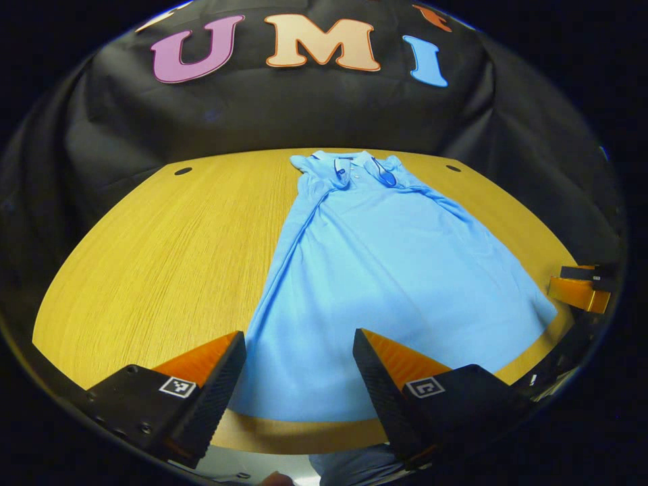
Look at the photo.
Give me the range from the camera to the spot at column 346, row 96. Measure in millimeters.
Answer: 493
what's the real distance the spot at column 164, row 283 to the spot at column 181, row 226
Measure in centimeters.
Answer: 12.3
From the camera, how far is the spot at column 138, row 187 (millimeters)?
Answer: 410
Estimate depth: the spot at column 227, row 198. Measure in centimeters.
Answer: 34.0
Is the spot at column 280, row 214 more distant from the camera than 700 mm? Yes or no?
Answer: No.
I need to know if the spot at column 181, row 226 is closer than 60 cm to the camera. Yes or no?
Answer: Yes.
